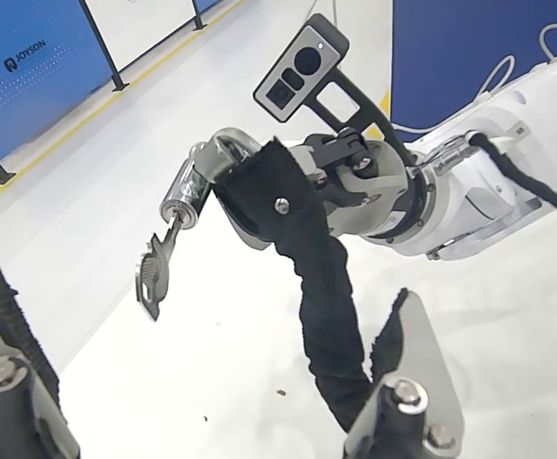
Depth of the lock at x=188, y=180 from the viewer? No need to be exact. Spell it out.
=> one hundred seventy millimetres
Depth of the surface at x=135, y=376 from the viewer? No need to be exact. Spell it out.
=> four hundred forty-four millimetres
Depth of the surface at x=109, y=85 from the viewer? No need to be exact. Spell it out.
=> three thousand four hundred three millimetres
